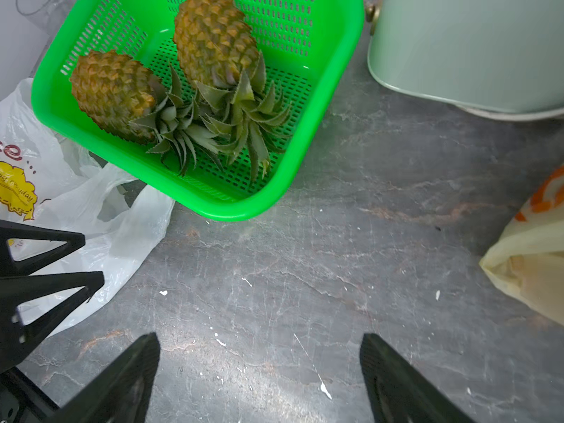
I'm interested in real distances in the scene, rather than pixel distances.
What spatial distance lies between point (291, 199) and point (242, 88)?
13.4cm

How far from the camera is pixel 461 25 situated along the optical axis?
0.210 meters

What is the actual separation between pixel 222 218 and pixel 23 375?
397 millimetres

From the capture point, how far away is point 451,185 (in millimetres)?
282

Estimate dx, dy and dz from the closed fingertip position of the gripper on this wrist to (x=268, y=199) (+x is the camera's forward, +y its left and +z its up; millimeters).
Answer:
(114, 5, 60)

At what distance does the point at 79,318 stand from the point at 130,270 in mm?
106

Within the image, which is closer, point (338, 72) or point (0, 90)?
point (338, 72)

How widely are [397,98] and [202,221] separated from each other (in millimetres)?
292

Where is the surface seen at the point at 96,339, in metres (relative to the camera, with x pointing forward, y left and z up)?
(0.304, 0.258, -0.165)

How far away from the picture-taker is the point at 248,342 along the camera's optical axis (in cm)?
27.8

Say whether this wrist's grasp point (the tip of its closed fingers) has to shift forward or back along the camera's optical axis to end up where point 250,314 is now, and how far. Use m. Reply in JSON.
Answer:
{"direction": "forward", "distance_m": 0.189}

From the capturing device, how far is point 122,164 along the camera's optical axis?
236 mm

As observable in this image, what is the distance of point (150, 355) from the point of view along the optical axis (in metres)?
0.084

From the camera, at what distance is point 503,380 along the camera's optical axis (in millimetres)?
243

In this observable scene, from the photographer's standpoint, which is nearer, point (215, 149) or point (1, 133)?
point (215, 149)

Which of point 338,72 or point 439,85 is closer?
point 338,72

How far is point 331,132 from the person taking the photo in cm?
31.5

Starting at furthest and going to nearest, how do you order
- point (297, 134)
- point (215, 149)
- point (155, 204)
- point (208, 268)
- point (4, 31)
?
1. point (4, 31)
2. point (208, 268)
3. point (155, 204)
4. point (215, 149)
5. point (297, 134)

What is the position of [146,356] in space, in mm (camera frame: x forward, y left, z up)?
(82, 49, -49)

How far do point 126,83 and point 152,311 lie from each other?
10.51 inches

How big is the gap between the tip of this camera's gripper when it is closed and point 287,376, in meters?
0.210

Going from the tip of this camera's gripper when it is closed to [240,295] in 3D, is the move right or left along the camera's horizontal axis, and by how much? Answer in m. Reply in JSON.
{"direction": "left", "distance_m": 0.044}

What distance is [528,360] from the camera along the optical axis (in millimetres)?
243

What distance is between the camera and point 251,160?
0.259 meters

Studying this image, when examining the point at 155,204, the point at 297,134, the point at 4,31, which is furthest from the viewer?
the point at 4,31

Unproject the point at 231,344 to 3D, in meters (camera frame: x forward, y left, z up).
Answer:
(0.280, 0.062, -0.149)

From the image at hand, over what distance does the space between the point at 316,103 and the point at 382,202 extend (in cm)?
13.8
